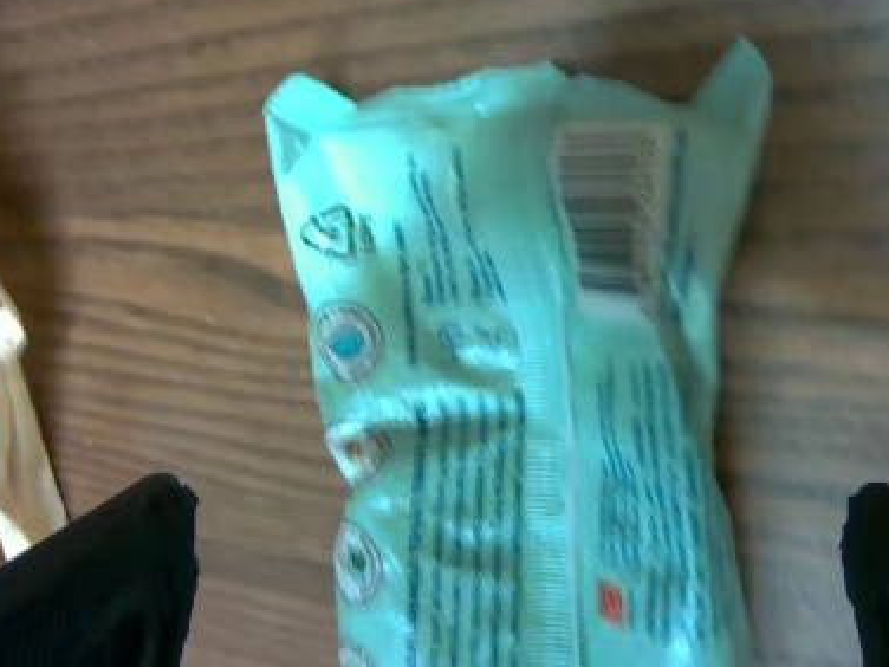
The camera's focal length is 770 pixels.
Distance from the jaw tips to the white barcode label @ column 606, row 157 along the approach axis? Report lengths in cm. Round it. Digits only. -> 3
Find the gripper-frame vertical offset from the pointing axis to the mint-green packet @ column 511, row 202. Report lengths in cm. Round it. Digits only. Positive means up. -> 3
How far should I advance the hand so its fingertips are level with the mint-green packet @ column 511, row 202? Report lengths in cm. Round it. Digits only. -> 3
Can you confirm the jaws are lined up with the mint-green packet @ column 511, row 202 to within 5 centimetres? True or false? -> true
